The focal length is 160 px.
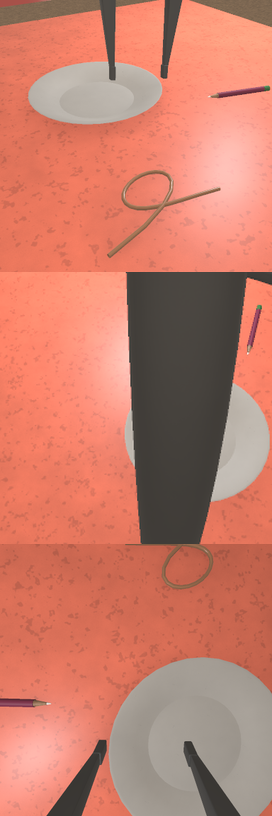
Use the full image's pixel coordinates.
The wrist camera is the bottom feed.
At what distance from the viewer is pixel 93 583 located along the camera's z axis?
194 millimetres

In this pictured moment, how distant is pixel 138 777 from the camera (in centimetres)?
18.7

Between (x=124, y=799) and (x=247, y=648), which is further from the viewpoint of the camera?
(x=247, y=648)

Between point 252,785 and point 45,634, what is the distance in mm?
305

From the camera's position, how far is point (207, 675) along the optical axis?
187mm

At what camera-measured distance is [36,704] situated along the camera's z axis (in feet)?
0.608

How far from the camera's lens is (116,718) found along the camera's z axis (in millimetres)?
174

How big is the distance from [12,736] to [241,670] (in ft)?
0.893

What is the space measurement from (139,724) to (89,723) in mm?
60

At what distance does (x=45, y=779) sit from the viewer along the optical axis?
19.4 centimetres

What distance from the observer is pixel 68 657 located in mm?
194

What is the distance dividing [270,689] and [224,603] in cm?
12.7

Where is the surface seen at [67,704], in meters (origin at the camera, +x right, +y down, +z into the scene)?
(-0.080, 0.028, 0.194)

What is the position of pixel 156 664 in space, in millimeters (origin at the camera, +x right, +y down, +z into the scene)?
(25, -19, 199)

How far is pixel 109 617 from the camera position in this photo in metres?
0.196
